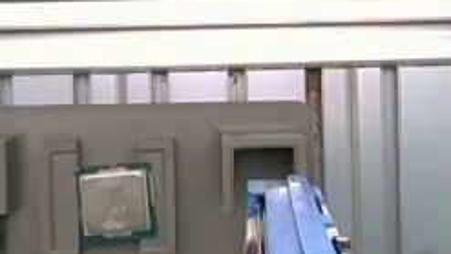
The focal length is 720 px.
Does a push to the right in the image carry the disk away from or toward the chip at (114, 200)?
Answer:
away from
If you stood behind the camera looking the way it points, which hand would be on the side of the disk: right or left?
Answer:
right
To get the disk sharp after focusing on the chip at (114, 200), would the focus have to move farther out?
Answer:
no
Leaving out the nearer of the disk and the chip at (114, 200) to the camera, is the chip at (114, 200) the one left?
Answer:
yes
